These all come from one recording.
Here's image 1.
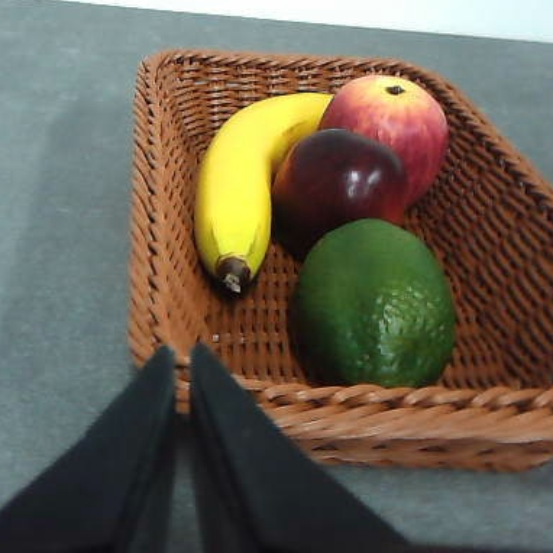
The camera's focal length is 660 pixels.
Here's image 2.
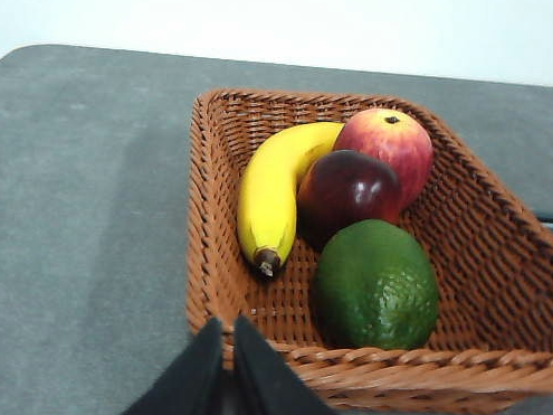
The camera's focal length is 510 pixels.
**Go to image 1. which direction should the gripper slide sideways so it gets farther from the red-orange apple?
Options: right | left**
left

